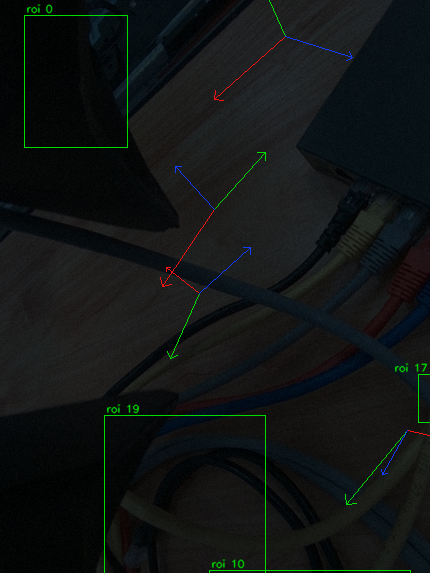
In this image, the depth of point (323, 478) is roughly 177 mm.
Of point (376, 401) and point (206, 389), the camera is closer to point (376, 401).
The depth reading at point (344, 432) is 182 mm.
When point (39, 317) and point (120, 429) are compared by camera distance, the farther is point (39, 317).
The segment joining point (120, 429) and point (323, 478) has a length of 125 mm.
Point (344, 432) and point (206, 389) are 76 mm apart.
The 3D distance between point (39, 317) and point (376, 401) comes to 325 mm.
